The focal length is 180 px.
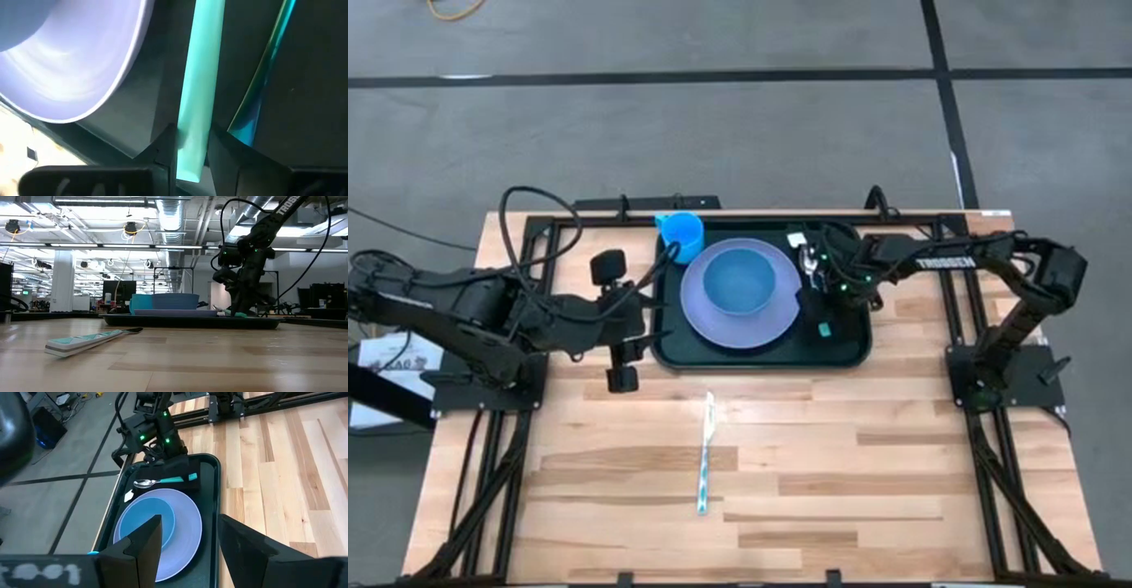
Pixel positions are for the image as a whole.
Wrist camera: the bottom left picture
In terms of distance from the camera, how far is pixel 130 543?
0.222 ft

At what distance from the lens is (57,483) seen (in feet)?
7.756

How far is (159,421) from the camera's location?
1.358ft

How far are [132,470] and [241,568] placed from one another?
0.618m

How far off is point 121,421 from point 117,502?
296 mm

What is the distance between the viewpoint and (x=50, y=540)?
185.3 centimetres

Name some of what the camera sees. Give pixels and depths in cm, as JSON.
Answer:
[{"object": "teal-handled spoon", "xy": [164, 480], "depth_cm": 56.1}, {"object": "black napkin", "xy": [194, 469], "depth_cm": 52.7}]

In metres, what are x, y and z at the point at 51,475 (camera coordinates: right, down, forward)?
(-1.785, -0.233, 2.517)

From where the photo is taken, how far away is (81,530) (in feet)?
5.796

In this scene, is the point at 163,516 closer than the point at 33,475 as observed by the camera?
Yes

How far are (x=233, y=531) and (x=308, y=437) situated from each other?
1.844 feet

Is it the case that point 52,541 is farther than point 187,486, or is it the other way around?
point 52,541

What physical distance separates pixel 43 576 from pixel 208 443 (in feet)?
2.034

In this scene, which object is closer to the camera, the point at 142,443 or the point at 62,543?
the point at 142,443

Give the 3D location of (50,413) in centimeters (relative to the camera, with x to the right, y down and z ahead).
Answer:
(-204.2, -127.8, 285.0)

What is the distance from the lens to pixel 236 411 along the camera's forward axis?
1.999 feet

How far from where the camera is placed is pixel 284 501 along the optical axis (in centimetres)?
42.2

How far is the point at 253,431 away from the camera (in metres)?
0.571
